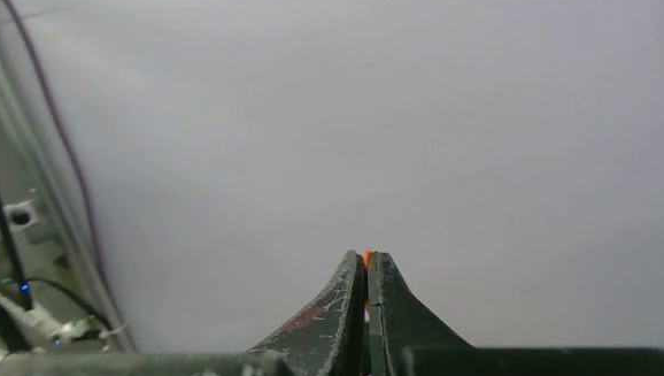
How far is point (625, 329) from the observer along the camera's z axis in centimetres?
84.7

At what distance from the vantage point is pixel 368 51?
2.417ft

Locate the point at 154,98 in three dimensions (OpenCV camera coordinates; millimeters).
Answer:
(-259, -132, 764)

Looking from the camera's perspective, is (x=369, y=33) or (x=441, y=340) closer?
(x=441, y=340)

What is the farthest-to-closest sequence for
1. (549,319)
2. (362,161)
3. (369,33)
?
(549,319)
(362,161)
(369,33)

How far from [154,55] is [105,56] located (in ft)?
0.230

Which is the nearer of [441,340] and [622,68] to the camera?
[441,340]

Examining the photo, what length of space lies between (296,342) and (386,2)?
707mm

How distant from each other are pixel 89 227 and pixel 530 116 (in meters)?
0.714

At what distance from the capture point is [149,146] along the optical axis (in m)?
0.782

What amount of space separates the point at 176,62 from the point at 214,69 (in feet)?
0.179

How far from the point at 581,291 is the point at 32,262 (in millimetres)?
904

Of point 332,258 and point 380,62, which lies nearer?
point 380,62

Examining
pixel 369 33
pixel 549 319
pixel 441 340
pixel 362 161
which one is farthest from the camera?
pixel 549 319

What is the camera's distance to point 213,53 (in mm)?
745

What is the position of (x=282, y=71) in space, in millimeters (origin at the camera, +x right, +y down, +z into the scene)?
(-71, -171, 748)

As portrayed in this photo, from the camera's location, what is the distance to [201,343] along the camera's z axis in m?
0.864

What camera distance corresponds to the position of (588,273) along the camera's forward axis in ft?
2.696

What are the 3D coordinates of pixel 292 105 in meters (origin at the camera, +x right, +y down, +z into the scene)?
(-0.057, -0.124, 0.760)

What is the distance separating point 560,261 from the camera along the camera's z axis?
817mm

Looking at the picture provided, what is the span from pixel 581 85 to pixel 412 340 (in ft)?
2.570

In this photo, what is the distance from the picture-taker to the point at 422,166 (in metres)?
0.780

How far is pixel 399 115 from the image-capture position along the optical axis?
0.760m
